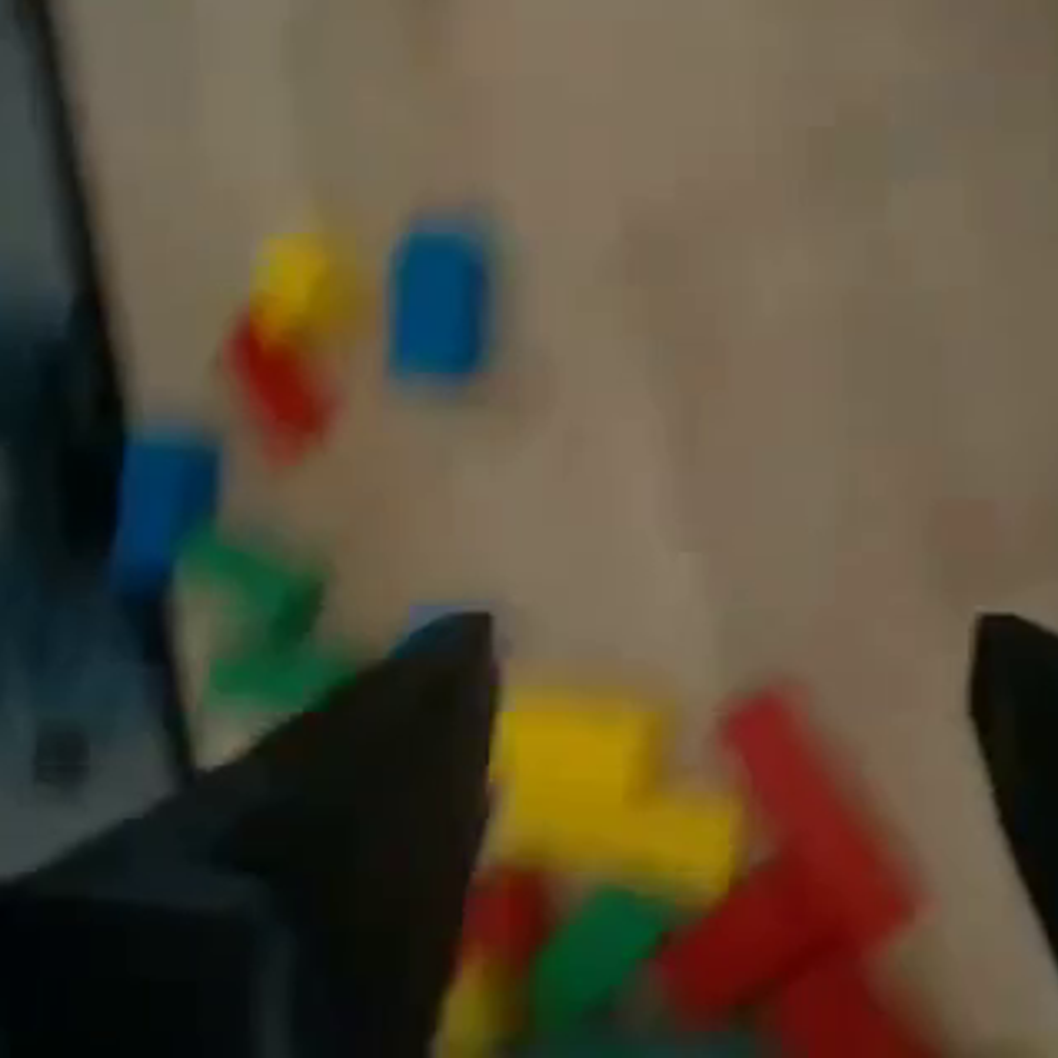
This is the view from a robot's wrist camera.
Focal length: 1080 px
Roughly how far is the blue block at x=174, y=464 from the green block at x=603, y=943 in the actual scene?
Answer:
About 26.2 centimetres, straight-line.
